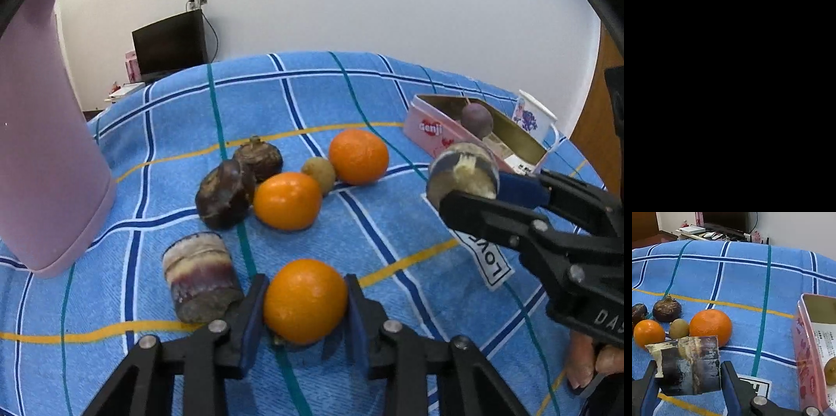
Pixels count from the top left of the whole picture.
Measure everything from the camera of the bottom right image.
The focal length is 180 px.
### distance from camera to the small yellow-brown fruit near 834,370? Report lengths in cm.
It's 15.7 cm away.

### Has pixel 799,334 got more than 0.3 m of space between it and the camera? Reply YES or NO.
NO

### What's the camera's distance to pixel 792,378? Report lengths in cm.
Looks like 17.5 cm.

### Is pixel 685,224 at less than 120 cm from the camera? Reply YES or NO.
NO

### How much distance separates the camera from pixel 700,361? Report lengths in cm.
Around 9.8 cm.

